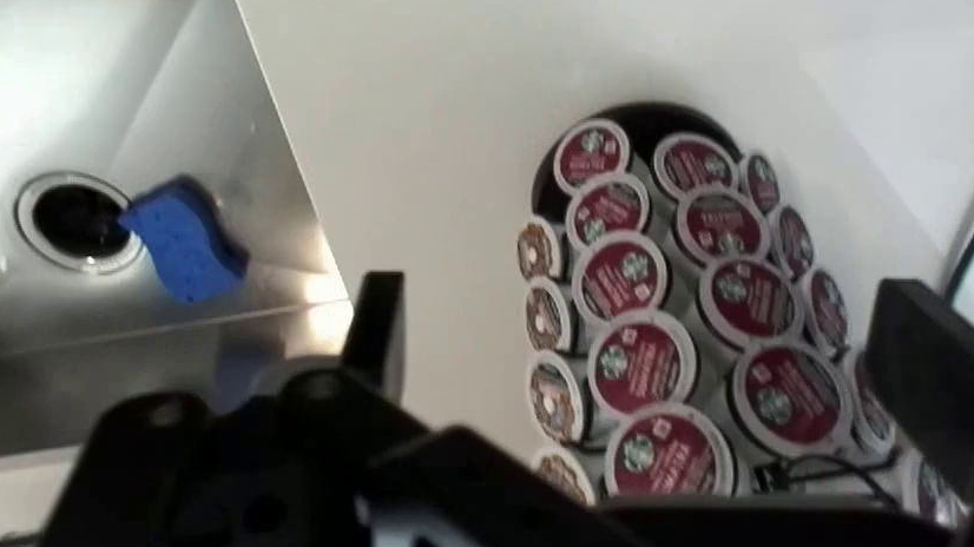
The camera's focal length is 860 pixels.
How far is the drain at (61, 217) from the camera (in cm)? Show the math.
True size ~ 11.0 cm
Edges: (17, 205), (135, 237)
Size in pixels = sqrt((135 - 17)**2 + (237 - 205)**2) = 122 px
Distance from the camera = focal length * true size / size in pixels = 860 * 11.0 / 122 = 77.5 cm
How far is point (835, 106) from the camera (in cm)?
57.0
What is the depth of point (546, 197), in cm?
53.6
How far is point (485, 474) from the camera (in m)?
0.090
